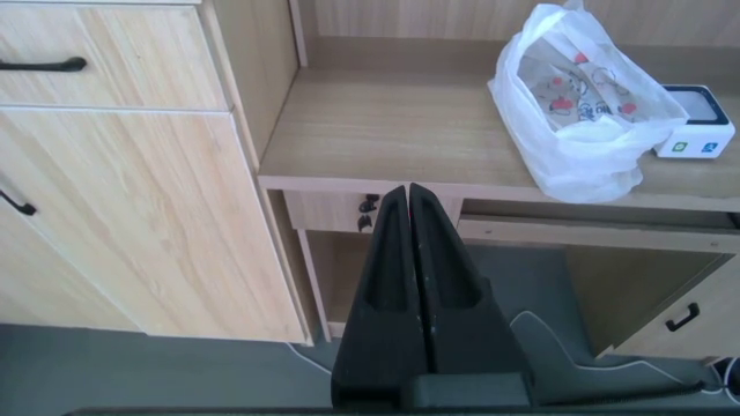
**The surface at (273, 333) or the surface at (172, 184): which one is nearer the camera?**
I'd say the surface at (172, 184).

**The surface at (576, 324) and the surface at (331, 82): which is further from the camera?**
The surface at (576, 324), by depth.

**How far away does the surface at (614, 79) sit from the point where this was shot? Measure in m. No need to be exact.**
Maybe 0.54 m.

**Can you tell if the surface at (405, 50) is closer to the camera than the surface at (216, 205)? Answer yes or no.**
no

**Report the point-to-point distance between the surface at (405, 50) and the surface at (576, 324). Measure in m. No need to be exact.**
Approximately 0.78 m.

